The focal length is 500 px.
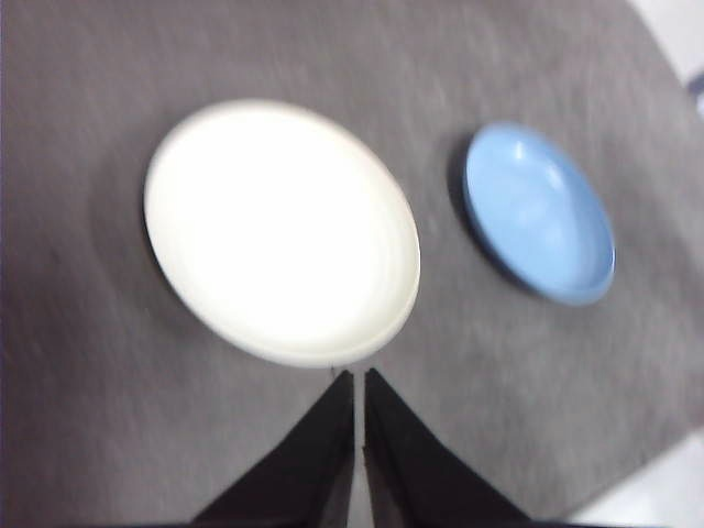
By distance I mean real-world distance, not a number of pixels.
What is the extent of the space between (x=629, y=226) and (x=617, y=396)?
24.9 cm

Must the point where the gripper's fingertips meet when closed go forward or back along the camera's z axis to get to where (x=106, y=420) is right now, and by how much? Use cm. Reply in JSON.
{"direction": "forward", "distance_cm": 14.2}

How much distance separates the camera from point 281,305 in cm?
34.2

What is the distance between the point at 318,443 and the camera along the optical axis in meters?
0.09

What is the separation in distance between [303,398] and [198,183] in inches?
6.38

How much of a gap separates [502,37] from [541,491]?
0.55 m

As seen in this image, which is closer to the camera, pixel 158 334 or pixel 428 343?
pixel 158 334

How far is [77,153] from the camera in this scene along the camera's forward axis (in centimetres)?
31.8

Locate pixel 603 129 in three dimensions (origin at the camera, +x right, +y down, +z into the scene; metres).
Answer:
(0.341, -0.190, 0.705)

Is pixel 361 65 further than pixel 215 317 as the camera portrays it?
Yes

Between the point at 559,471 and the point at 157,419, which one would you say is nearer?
the point at 157,419

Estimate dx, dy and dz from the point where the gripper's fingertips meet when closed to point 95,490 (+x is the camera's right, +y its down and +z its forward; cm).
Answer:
(-13.3, 8.3, 12.7)

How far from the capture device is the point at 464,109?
0.56 meters

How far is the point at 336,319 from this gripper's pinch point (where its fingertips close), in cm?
23.3

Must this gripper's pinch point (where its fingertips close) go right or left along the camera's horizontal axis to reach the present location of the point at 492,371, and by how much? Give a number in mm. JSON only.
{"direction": "right", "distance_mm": 109}

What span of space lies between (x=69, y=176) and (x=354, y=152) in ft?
0.68

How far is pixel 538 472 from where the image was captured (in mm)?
397

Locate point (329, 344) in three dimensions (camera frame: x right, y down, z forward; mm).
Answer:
(-21, 54, 336)

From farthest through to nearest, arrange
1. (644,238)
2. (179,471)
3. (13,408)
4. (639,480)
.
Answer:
(644,238) → (639,480) → (179,471) → (13,408)

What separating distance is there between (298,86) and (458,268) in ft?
0.70

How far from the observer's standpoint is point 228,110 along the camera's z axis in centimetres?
36.1

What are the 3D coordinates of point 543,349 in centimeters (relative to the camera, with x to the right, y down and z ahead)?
(16.8, 7.8, 45.9)

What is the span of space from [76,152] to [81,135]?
0.044ft

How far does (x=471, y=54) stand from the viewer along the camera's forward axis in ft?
2.00

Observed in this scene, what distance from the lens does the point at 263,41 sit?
0.44m

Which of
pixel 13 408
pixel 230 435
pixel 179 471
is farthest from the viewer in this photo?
pixel 230 435

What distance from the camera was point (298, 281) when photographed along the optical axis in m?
0.36
